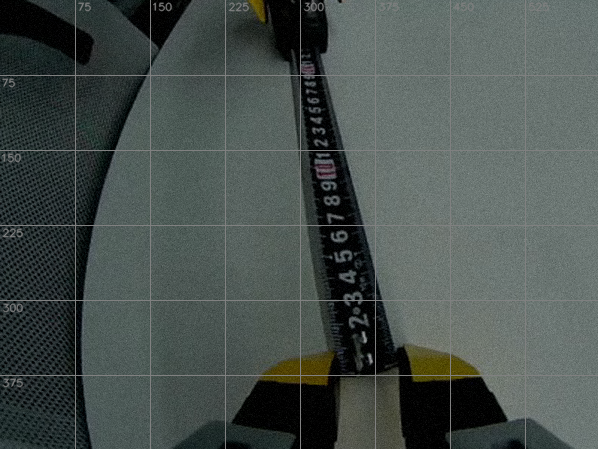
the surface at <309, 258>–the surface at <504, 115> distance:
15.6 centimetres
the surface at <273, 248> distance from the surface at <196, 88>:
17.9 centimetres
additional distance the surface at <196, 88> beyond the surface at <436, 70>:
5.6 centimetres
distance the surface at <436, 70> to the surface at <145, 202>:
23.1 centimetres
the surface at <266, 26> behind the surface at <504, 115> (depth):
11.9 centimetres
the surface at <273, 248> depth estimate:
16.4 centimetres
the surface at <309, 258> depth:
15.6 centimetres
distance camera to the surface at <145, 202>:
20.4 centimetres
